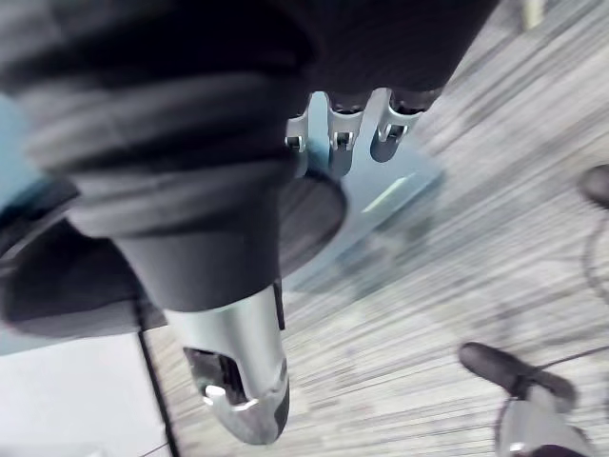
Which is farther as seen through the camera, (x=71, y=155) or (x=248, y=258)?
(x=248, y=258)

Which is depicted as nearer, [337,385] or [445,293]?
[445,293]

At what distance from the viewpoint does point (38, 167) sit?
60 mm

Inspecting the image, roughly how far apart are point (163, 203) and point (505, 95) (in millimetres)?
663

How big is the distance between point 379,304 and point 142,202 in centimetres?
67.4

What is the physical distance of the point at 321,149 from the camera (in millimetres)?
291

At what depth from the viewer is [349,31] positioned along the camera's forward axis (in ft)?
0.185

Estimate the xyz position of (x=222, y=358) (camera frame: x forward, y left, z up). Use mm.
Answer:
(94, 24, -39)

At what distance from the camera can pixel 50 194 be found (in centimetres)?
18.8

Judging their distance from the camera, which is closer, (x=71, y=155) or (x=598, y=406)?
(x=71, y=155)

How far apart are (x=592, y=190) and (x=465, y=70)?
0.307 m

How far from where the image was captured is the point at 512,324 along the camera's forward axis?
517 mm

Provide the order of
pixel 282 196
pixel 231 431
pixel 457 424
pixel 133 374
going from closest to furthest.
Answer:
pixel 231 431, pixel 282 196, pixel 457 424, pixel 133 374

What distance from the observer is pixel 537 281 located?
1.626 ft

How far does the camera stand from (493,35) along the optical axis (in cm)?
52.6

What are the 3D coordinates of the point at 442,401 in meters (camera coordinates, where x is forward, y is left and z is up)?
(0.591, -0.306, -0.337)

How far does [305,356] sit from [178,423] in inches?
33.46

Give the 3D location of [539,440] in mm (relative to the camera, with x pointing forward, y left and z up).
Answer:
(367, -322, -266)

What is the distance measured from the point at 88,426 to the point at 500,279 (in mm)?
1593

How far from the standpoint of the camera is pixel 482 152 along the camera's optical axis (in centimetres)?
54.2

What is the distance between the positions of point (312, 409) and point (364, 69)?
35.54 inches

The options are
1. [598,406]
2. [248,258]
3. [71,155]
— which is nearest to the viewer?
[71,155]

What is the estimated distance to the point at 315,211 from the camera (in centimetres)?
39.9
